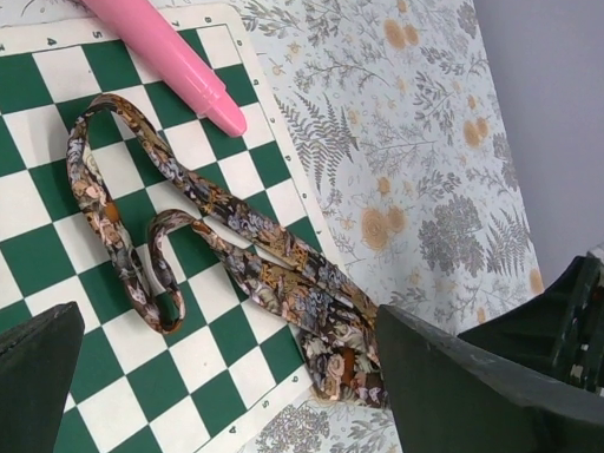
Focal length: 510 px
distance from camera to the point at (336, 28) (inches)?
Answer:
About 22.6 inches
distance from camera to the point at (389, 264) (inches)?
Answer:
About 21.7 inches
distance from camera to the point at (374, 294) (inches)?
Answer:
About 20.6 inches
distance from camera to the point at (107, 84) (inches)?
Answer:
About 14.1 inches
distance from camera to the point at (431, 102) (inches)?
Answer:
About 26.9 inches
distance from camera to the point at (421, 14) (inches)?
Answer:
About 28.1 inches
camera to the point at (266, 179) distance pls
I need it in inches.
Answer:
About 17.7 inches
Say how far the point at (389, 264) is from the point at (107, 84). I need it in inches.
Answer:
About 13.1 inches
